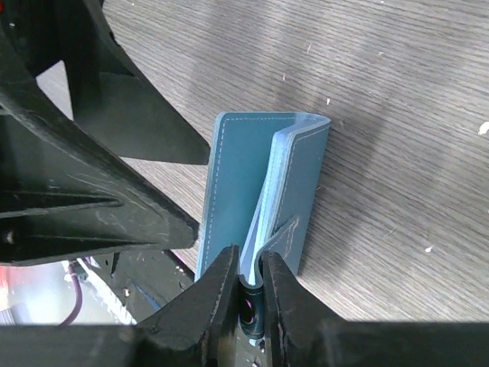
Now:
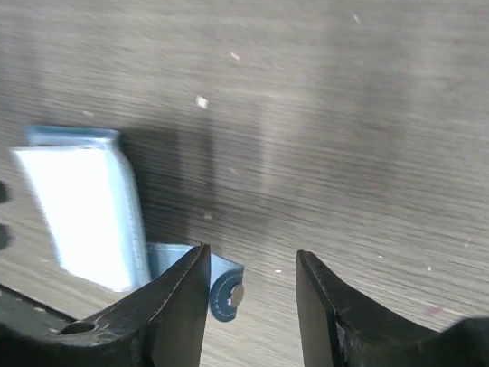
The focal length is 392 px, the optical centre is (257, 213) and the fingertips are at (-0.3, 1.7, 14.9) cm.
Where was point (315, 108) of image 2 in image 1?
out of view
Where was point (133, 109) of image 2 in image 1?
[381, 109]
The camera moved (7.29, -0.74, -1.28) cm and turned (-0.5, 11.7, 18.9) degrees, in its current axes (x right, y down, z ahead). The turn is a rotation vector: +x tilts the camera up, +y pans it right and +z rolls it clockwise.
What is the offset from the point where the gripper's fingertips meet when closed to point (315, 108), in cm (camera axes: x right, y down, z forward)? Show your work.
In image 1: out of view, so can't triangulate
Estimated depth ≈ 17.2 cm
Right of the camera = (x − centre x) × depth / focal length = (315 − 257) × 17.2 / 392 = 2.5 cm
Down from the camera = (y − centre y) × depth / focal length = (108 − 213) × 17.2 / 392 = -4.6 cm
Offset = (right, down, depth) − fingertips = (2.5, -4.6, 17.2) − (-0.3, 1.7, 14.9) = (2.8, -6.3, 2.3) cm
Is that point where the fingertips would close? no
